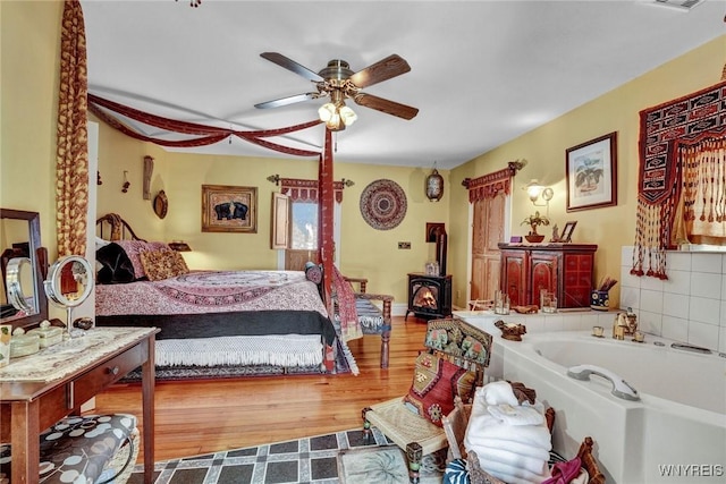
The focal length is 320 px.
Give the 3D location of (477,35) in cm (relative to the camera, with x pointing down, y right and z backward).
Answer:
(-130, 72, -203)

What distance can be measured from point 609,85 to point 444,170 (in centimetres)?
312

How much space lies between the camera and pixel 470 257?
16.2ft

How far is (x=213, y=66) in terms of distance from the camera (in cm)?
245

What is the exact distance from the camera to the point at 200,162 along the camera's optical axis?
4.97 metres

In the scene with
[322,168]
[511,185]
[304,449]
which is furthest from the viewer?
[511,185]

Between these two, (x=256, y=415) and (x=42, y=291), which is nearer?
(x=42, y=291)

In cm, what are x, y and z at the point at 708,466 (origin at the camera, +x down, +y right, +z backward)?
(82, 127, -118)

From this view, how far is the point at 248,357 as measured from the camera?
291 cm

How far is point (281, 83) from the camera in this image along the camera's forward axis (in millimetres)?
2715

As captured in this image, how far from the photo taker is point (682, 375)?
194cm

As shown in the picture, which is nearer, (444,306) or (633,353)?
(633,353)

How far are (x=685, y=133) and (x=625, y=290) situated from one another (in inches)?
46.7

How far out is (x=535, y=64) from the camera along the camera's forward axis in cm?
233

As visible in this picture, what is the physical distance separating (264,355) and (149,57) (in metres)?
2.52

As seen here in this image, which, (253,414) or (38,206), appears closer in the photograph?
(38,206)

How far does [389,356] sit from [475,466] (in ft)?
7.15

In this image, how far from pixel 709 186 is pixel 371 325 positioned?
2661 millimetres

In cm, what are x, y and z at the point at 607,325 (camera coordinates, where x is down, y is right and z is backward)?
(65, 188, -248)

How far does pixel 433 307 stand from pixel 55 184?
434 cm

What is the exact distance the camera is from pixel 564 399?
60.6 inches

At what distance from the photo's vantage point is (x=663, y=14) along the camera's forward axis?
1805mm

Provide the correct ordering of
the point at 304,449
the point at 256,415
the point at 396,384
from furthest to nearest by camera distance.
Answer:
1. the point at 396,384
2. the point at 256,415
3. the point at 304,449
